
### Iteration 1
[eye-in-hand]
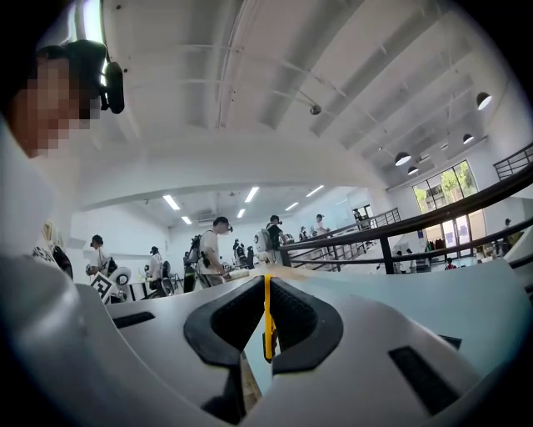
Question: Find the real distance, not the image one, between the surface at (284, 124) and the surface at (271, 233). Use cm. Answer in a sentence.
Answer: The estimated distance from the surface at (271, 233) to the surface at (284, 124) is 254 cm.

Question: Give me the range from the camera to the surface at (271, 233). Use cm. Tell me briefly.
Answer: The depth of the surface at (271, 233) is 237 cm.

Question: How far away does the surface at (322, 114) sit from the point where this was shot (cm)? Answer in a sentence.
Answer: Relative to the camera, the surface at (322, 114) sits at a depth of 250 cm.

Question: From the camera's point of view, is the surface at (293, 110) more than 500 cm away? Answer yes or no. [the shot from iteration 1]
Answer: no


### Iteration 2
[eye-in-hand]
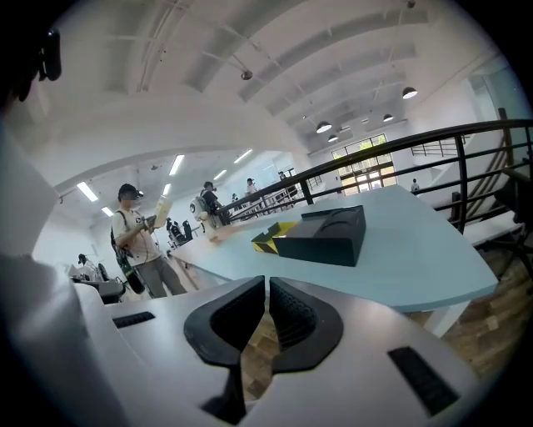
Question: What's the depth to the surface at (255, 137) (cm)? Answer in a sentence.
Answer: Along the camera's viewing axis, the surface at (255, 137) is 305 cm out.

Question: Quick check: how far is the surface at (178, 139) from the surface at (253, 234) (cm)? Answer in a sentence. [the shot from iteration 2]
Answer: A string stretched from the surface at (178, 139) to the surface at (253, 234) would measure 191 cm.

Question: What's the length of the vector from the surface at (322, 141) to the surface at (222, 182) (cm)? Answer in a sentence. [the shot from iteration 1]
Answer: Measured point to point, the surface at (322, 141) and the surface at (222, 182) are 320 cm apart.

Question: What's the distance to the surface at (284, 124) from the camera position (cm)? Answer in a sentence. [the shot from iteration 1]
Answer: The camera is separated from the surface at (284, 124) by 261 cm.

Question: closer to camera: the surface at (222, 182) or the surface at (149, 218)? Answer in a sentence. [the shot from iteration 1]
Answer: Comparing the surface at (222, 182) with the surface at (149, 218), the nearer to the camera is the surface at (222, 182).

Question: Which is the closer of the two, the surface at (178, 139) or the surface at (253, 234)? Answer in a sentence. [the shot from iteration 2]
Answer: The surface at (178, 139) and the surface at (253, 234) differ in depth, and the closer of them is the surface at (253, 234).

